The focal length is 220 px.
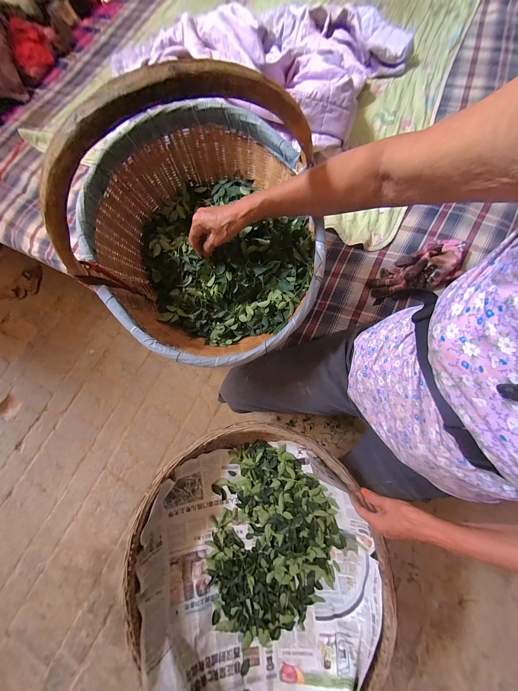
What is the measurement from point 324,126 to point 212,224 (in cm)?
47.6

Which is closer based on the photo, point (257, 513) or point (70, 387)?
point (257, 513)

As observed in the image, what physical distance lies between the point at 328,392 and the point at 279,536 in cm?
44.5

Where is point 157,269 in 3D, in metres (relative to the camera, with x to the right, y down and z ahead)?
(-0.235, -0.177, 0.508)

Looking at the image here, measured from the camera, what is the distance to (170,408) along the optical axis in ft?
3.707

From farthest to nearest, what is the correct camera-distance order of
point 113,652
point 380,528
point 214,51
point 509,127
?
point 113,652 > point 214,51 > point 380,528 > point 509,127

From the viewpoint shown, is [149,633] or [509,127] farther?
[149,633]

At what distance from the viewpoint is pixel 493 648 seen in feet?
2.658

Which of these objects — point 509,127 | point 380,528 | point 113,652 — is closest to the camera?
point 509,127

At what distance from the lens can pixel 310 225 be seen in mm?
434

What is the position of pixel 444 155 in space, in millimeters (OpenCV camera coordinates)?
(176, -181, 209)

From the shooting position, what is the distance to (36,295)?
1324 mm

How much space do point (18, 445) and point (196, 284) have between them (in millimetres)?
1391

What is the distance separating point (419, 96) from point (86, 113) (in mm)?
992

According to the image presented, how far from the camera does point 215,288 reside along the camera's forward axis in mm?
487

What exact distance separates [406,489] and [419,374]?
1.096 feet

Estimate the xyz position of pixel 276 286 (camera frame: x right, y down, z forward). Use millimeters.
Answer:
(36, -125, 463)

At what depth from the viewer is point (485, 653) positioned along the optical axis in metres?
0.806

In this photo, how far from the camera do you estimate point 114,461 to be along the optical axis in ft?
3.520

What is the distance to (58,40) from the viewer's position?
35.50 inches

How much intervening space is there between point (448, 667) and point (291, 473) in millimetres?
1067

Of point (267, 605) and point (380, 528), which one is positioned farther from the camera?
point (267, 605)

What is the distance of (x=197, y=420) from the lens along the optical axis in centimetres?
111.4
